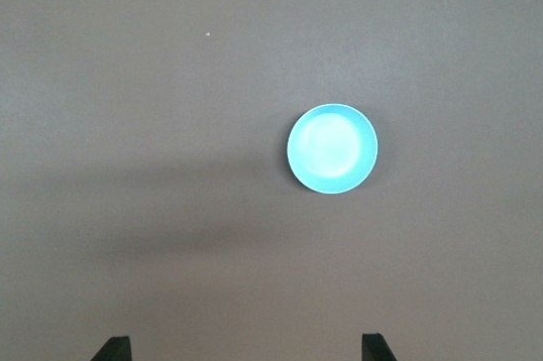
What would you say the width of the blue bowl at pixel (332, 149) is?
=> 4.8 inches
